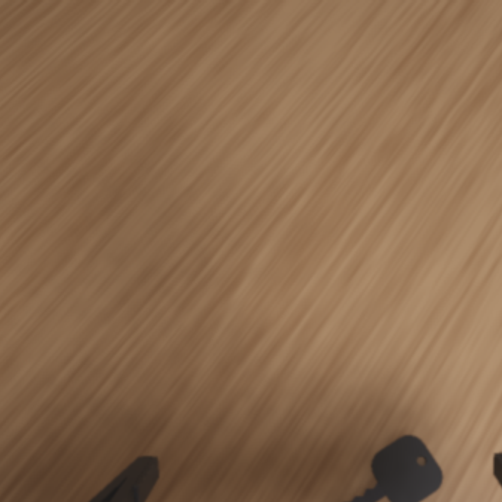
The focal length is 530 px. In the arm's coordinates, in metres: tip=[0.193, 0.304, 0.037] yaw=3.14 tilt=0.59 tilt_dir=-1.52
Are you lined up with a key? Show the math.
Key: at (394, 480)
Spot straight below the gripper: (332, 484)
Offset right in the image: about 0.027 m
Offset up in the image: about 0.001 m
Image right, in the arm's axes = (cos(yaw), sin(yaw)) = (cos(3.14), sin(3.14)) = (-1.000, 0.002)
Image up, in the arm's axes = (-sin(yaw), cos(yaw)) = (-0.002, -1.000)
Move = offset right * image right + offset up * image up = 0.027 * (-1.000, 0.002) + 0.001 * (-0.002, -1.000) = (-0.027, -0.001) m
Target = tip + move = (0.193, 0.304) + (-0.027, -0.001) = (0.166, 0.303) m
Distance to move = sqrt((-0.027)^2 + (-0.001)^2) = 0.027 m
Lined up (within 0.02 m)? 0.027 >= 0.02, so no
